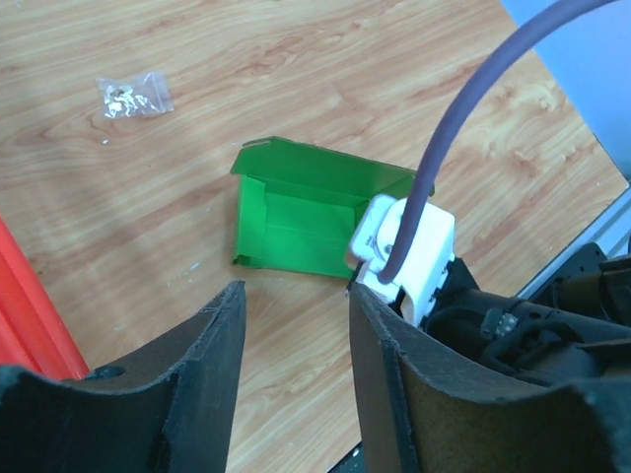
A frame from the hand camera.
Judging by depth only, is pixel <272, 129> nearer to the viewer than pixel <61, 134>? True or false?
False.
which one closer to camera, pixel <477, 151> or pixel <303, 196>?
Pixel <303, 196>.
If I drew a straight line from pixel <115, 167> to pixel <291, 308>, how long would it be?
20.1 centimetres.
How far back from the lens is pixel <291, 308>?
39.1 centimetres.
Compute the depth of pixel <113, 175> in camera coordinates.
36.6 centimetres.
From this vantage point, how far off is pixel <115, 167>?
36.9 centimetres.
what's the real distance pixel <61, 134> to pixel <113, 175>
5.6 centimetres.
